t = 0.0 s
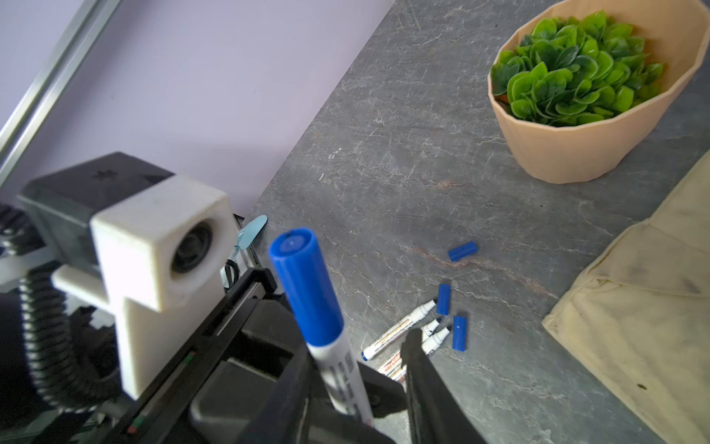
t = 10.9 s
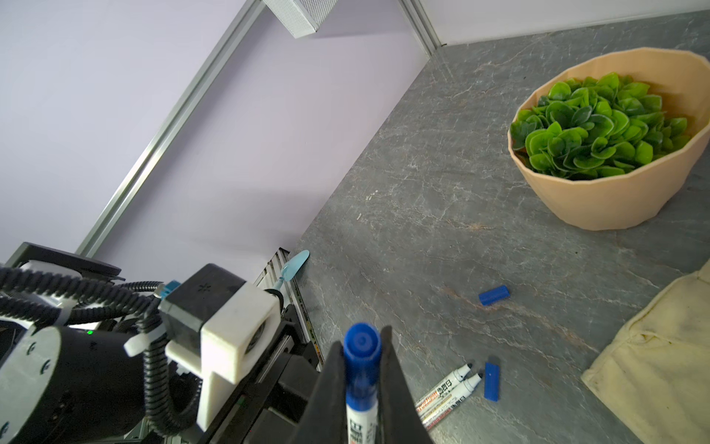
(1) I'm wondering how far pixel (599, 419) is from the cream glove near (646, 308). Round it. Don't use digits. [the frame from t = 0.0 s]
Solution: ten centimetres
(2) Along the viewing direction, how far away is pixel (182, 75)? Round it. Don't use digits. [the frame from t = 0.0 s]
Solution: fifty centimetres
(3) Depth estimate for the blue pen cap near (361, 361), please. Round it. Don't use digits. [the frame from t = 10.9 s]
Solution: eight centimetres
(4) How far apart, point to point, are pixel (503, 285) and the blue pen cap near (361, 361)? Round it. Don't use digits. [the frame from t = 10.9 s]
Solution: thirty centimetres
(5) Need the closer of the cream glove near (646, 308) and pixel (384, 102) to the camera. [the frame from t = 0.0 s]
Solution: the cream glove near (646, 308)
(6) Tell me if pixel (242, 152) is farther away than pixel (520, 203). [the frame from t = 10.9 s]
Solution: yes
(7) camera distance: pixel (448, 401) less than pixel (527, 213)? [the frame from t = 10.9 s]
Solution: yes
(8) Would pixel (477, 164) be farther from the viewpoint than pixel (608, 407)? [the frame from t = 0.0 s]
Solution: yes
